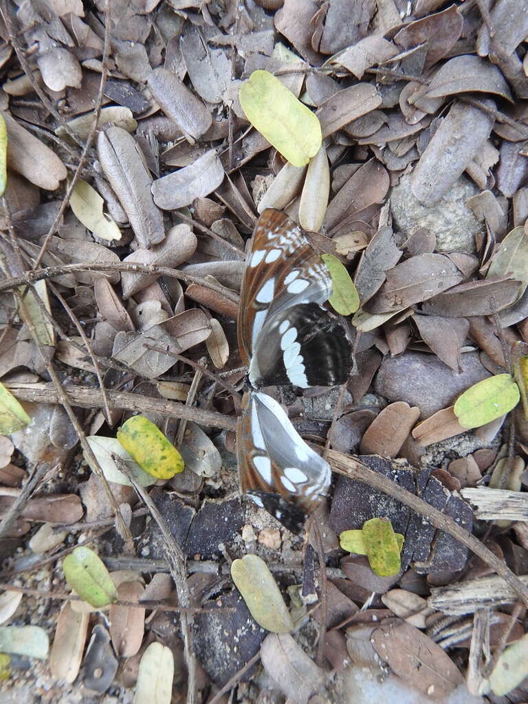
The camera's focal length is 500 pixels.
Prompt: Can you tell how far the dry stick at [122, 403] is from the camera? Measure in inches.
Response: 4 in.

Prompt: What's the depth of the curled dry leaf at [130, 183] in this frame? Measure in inches.
Response: 4 in.

Prompt: Say the depth of the butterfly forewing at [277, 276]. Measure in inches.
Response: 4 in.

Prompt: What depth would a depth sensor at the camera report for the brown and white butterfly at [284, 360]? Measure in inches.
Response: 4 in.

Prompt: What's the distance to the gray stone at [427, 380] from the camera position? Measure in inches.
Response: 4 in.

Prompt: Tell me the distance from the camera to point [279, 272]. Measure in inches.
Response: 4 in.

Prompt: How far does the brown and white butterfly at [284, 360] sit from the curled dry leaf at [130, 183]? Measure in inches.
Response: 2 in.

Prompt: Report the depth value at point [103, 155]. Measure in inches.
Response: 4 in.

